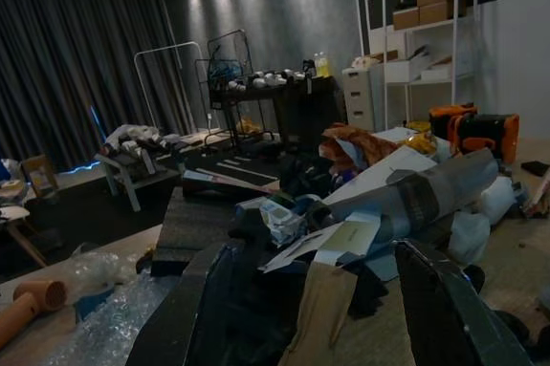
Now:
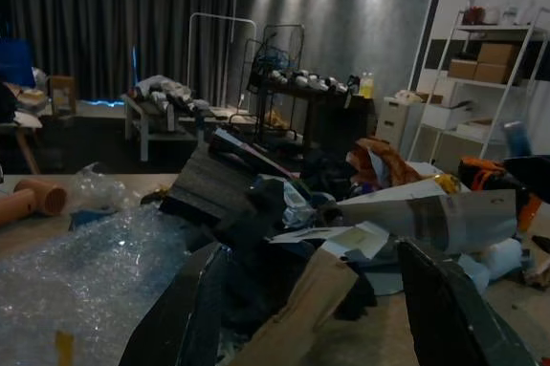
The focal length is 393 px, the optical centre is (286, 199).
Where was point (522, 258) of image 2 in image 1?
[515, 193]
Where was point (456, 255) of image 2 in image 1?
[449, 215]
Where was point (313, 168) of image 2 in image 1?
[290, 174]
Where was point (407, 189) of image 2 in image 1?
[386, 164]
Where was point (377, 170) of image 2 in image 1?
[351, 154]
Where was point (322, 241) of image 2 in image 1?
[314, 253]
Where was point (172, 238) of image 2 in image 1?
hidden
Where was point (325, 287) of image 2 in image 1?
[329, 299]
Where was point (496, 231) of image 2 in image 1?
[482, 178]
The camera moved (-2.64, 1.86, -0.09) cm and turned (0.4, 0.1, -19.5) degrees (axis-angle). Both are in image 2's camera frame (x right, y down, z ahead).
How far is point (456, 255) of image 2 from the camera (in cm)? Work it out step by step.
Same point in image 1: (449, 215)
Lens distortion: small
With the camera's turn undone = (449, 215) rotated by (-0.4, -0.1, 19.5) degrees = (433, 271)
Shift in x = 433 - 456 = -23 px
Pixels from centre = 433 - 286 = 147 px
Depth = (focal length × move right - pixels from centre × move ahead) / shift = (393 × (-2.64) - 147 × (-0.09)) / (-23) = (-1037.52 - (-13.23)) / (-23) = -1024.29 / (-23) = 44.5 cm
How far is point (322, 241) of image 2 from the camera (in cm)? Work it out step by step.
Same point in image 1: (314, 253)
Lens distortion: small
With the camera's turn undone = (314, 253) rotated by (-0.4, -0.1, 19.5) degrees = (293, 262)
Shift in x = 293 - 322 = -29 px
Pixels from centre = 293 - 286 = 7 px
Depth = (focal length × move right - pixels from centre × move ahead) / shift = (393 × (-2.64) - 7 × (-0.09)) / (-29) = (-1037.52 - (-0.63)) / (-29) = -1036.89 / (-29) = 35.8 cm
